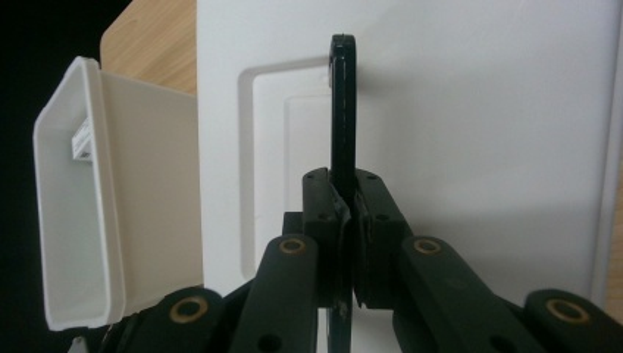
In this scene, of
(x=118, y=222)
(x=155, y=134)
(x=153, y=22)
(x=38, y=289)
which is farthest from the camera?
(x=38, y=289)

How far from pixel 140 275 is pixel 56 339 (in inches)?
40.55

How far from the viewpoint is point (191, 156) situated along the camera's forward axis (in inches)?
13.66

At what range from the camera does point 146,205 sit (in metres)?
0.288

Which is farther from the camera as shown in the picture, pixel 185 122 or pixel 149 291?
pixel 185 122

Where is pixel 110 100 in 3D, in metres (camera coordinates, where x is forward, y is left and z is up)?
(0.291, 0.183, 0.069)

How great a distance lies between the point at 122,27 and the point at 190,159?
0.344 metres

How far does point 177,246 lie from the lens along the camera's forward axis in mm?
301

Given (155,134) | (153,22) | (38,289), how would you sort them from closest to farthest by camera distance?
1. (155,134)
2. (153,22)
3. (38,289)

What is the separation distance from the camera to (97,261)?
39.0 centimetres

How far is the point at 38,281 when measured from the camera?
973 millimetres

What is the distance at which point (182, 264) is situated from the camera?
302 mm

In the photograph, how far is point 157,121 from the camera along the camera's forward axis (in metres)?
0.327

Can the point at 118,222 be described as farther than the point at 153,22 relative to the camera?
No

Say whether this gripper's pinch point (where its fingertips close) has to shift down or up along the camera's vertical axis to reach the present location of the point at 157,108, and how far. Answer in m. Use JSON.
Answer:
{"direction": "up", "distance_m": 0.078}

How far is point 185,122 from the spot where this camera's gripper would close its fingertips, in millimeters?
291

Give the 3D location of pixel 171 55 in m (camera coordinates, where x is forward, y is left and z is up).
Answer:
(0.431, 0.190, 0.164)

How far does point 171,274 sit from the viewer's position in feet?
0.949

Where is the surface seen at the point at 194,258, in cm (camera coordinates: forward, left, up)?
(31.4, 11.4, -8.1)

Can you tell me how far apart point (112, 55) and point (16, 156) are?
69.9 cm

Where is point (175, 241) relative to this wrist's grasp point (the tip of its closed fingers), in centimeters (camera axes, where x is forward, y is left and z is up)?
(18.9, 13.7, -5.6)

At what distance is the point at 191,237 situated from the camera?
1.041 ft

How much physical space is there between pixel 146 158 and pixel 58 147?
0.186 meters

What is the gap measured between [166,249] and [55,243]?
178mm

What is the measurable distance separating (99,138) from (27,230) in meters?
1.008

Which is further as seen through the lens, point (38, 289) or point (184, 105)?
point (38, 289)
